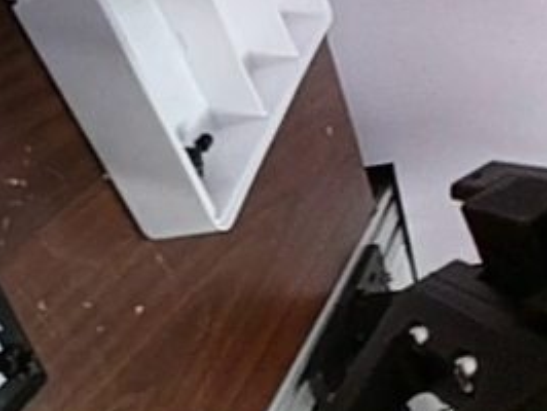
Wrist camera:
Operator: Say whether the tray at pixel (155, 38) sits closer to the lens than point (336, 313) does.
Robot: yes
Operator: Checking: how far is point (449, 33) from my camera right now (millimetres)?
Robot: around 645 millimetres
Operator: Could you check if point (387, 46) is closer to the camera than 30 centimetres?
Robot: no
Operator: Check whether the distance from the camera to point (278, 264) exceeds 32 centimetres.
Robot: yes
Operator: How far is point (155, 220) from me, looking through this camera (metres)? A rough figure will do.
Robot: around 0.32 metres
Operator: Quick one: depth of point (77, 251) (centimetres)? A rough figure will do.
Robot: around 29 centimetres
